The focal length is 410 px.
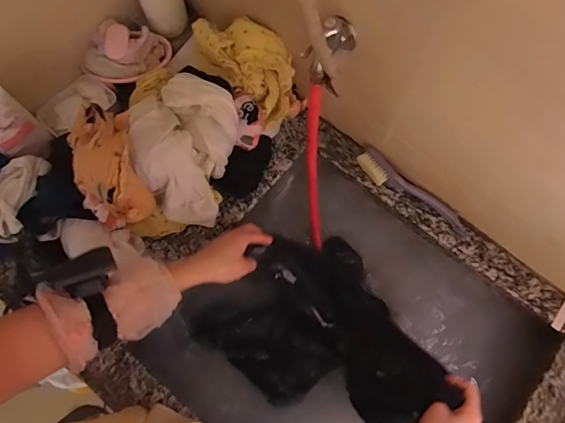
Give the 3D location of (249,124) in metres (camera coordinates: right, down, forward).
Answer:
(-0.052, -0.139, 0.660)

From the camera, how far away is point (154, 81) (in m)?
0.70

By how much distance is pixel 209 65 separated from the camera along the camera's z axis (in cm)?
72.9

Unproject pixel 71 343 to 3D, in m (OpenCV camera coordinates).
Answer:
(-0.225, 0.142, 0.450)

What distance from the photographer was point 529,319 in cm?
73.2

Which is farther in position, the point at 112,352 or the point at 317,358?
the point at 317,358

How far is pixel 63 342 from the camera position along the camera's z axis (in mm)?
443

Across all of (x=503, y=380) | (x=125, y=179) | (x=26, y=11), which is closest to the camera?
(x=125, y=179)

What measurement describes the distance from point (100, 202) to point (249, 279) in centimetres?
30.3

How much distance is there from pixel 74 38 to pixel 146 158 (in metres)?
0.29

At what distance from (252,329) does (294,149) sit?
0.34 metres

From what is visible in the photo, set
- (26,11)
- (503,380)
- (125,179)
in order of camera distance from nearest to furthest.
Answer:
(125,179) < (26,11) < (503,380)

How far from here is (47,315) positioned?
1.425 ft

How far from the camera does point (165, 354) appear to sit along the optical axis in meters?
0.81

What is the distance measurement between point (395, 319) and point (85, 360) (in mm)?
543

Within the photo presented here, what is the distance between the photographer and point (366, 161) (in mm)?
721

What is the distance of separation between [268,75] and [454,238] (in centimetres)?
42.3

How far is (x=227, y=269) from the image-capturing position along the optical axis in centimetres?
57.5

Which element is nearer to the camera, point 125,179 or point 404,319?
point 125,179

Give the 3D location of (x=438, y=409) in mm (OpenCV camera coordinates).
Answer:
(211, 269, 553)

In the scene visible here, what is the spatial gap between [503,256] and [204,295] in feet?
1.76

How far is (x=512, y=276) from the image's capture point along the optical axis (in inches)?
27.39

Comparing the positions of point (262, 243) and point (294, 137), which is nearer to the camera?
point (262, 243)
